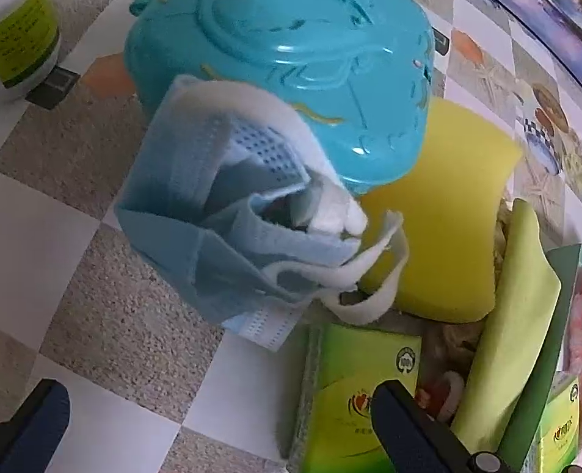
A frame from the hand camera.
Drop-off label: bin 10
### farther from camera: the point at [507, 347] or the teal plastic toy at [280, 48]?
point at [507, 347]

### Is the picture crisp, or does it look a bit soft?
It looks a bit soft, with fine details smeared and the printed text hard to read.

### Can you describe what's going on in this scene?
A crumpled light blue face mask with white straps is in the middle, in front of a rounded teal object, above a surface with a checkered tile pattern. A yellow item, a green packet and other colorful things are gathered to the right. Dark gripper tips poke in at the bottom corners.

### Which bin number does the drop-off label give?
The label gives bin 10.

### I need to know: is the crumpled blue face mask at [237, 231] nearer the camera than the yellow sponge at [445, 220] is?
yes

### Camera-to-green tissue pack at [353, 401] range, in centimeters? A rough figure will do. Digits only.
13

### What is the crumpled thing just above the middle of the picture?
A pale blue face mask

